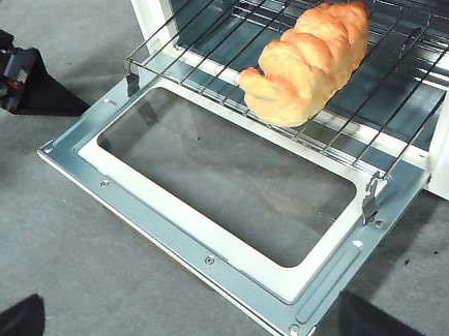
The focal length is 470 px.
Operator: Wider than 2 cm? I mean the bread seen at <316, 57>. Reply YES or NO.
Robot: YES
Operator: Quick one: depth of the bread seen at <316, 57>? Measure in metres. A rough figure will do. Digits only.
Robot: 0.33
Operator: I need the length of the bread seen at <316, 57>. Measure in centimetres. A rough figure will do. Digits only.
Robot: 11
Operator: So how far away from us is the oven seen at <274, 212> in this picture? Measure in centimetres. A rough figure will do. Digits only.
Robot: 40
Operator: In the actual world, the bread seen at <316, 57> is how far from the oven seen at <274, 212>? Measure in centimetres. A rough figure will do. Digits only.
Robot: 13
